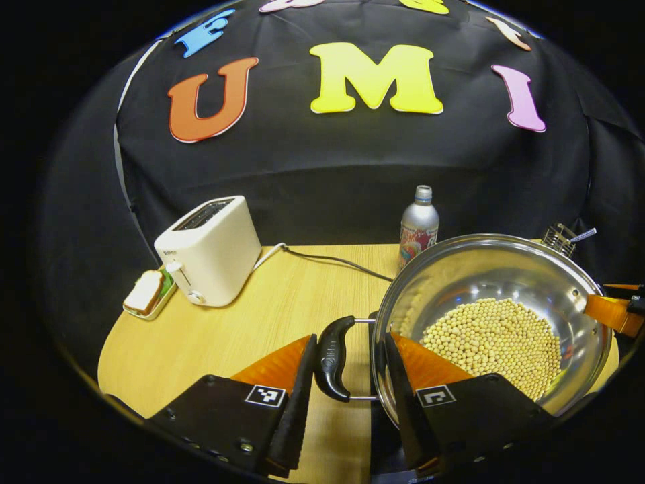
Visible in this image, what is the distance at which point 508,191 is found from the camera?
0.44m

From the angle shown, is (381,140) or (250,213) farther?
(250,213)

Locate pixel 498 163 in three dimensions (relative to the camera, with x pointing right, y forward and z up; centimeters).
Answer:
(47.5, 40.7, 25.8)

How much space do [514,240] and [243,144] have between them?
1.971 ft

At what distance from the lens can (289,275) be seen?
41.0 cm

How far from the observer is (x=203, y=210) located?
391 millimetres

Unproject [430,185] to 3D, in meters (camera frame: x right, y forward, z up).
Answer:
(0.275, 0.491, 0.170)

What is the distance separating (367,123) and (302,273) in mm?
419

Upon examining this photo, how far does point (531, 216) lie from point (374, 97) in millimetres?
638

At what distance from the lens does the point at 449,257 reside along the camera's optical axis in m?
0.19

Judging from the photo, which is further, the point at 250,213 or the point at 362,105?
the point at 250,213

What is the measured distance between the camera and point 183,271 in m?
0.30

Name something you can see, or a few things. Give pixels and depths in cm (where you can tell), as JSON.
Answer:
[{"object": "bottle", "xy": [417, 224], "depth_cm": 28.2}, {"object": "sandwich", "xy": [145, 300]}, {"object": "white toaster", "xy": [211, 249], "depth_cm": 30.8}, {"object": "steel pot", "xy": [493, 268], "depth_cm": 19.3}, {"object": "cooktop", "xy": [383, 429]}, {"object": "wooden table", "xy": [230, 335], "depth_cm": 28.9}]

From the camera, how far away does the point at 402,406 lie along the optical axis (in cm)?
6.0

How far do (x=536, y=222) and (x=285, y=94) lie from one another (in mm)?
886

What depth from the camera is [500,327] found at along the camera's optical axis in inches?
6.14

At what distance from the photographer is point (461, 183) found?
46.6cm
